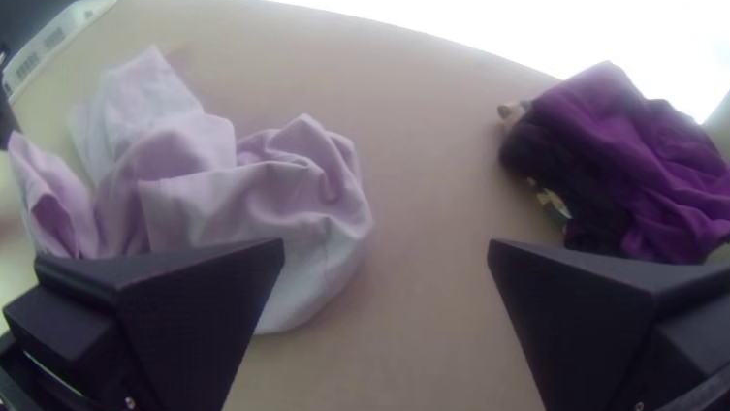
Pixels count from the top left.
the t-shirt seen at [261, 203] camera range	22.5 centimeters.
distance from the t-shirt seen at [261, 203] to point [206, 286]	16.3 centimeters.
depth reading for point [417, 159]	35.0 centimeters.
